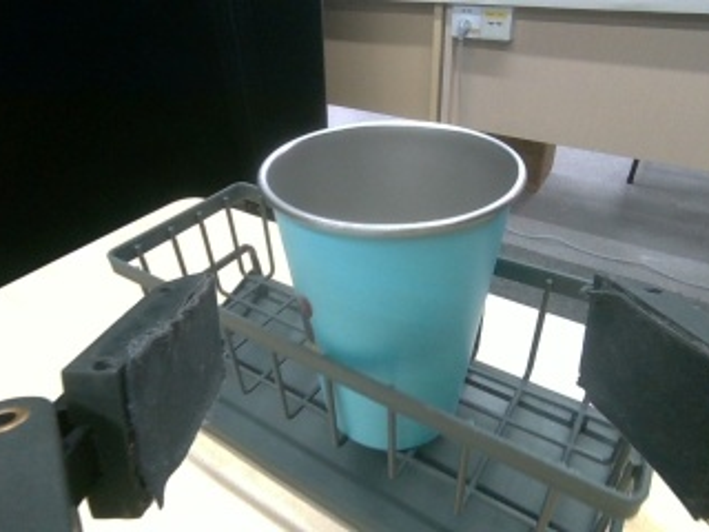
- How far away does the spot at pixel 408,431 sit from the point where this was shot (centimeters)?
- About 19 cm.
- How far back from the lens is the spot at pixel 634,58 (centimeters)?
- About 121 cm.
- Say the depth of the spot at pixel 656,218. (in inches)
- About 67 in.
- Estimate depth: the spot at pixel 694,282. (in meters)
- About 1.40 m.
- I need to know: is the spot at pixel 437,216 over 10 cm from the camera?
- Yes.
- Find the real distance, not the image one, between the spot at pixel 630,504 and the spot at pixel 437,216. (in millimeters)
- About 122 mm.
